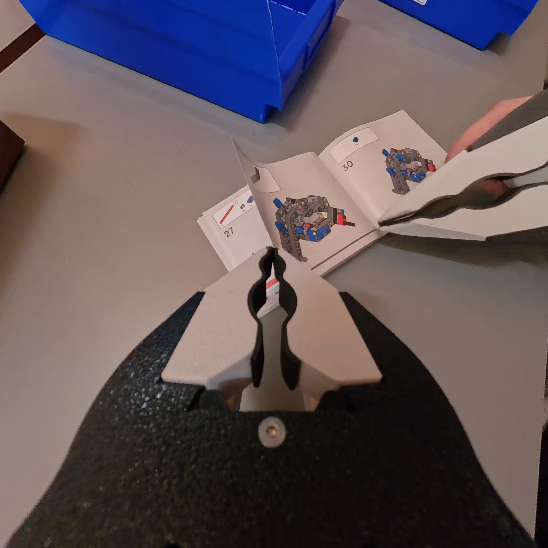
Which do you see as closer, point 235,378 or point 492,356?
point 235,378

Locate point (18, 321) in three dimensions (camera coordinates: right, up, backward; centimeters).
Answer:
(-19.3, -3.6, -17.3)

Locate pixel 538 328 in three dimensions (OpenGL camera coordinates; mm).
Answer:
(234, -48, -203)

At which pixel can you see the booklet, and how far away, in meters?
(299, 189), 0.202 meters

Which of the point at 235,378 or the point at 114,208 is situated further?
the point at 114,208

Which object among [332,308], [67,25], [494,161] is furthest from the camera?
[67,25]

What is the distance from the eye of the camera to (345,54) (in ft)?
0.928

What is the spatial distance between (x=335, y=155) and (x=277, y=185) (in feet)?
0.260

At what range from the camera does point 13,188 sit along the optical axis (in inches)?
7.94

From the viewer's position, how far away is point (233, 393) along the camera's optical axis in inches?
2.80

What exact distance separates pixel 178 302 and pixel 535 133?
25.5cm

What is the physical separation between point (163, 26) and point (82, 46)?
0.443 ft

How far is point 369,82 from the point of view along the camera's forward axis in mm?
273

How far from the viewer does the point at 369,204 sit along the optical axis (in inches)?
8.65

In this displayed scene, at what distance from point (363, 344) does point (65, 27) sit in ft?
1.302

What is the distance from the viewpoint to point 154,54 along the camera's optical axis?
21.9 centimetres

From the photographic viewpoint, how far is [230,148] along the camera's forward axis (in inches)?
9.12

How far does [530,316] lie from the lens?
20.6 centimetres
